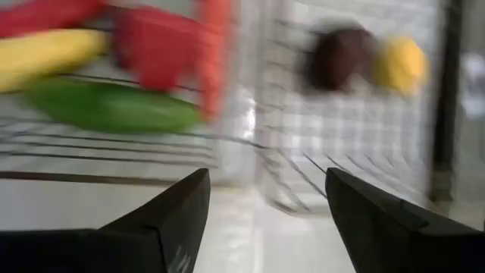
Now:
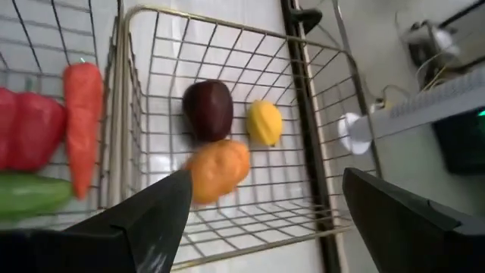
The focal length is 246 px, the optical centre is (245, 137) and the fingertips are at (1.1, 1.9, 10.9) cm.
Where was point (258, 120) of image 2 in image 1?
[395, 67]
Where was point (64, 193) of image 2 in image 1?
[190, 118]
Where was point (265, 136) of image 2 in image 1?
[399, 85]
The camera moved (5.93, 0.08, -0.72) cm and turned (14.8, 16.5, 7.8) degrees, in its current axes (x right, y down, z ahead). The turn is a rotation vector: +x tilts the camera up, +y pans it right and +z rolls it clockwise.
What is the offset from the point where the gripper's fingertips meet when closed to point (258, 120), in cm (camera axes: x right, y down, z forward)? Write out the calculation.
In image 1: (395, 67)
Lens distortion: small
Without the rotation = (395, 67) rotated by (-14.8, -16.5, -7.8) degrees = (301, 124)
Shift in x = 301 - 258 = 43 px
Pixels from centre = 301 - 245 = 56 px
Depth = (focal length * move right - pixels from centre * move ahead) / shift = (246 * 5.93 - 56 * (-0.72)) / 43 = (1458.78 - (-40.32)) / 43 = 1499.1 / 43 = 34.9 cm
Right of the camera = (x - centre x) * depth / focal length = (258 - 245) * 34.9 / 246 = 1.8 cm
Down from the camera = (y - centre y) * depth / focal length = (120 - 137) * 34.9 / 246 = -2.4 cm
Offset = (right, down, depth) - fingertips = (1.8, -2.4, 34.9) - (1.1, 1.9, 10.9) = (0.7, -4.3, 24.0) cm
If I closed now, would that point be between the fingertips? no
